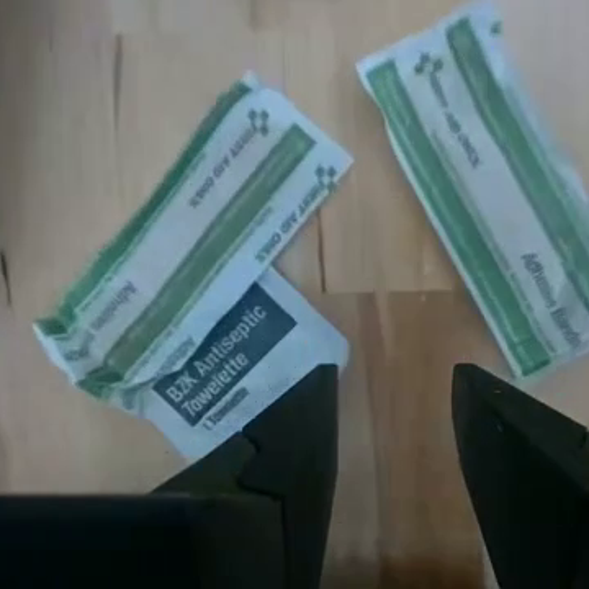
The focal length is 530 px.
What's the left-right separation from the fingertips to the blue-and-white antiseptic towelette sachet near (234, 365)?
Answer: left by 4 cm
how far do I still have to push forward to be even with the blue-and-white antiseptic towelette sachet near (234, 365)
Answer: 2 cm
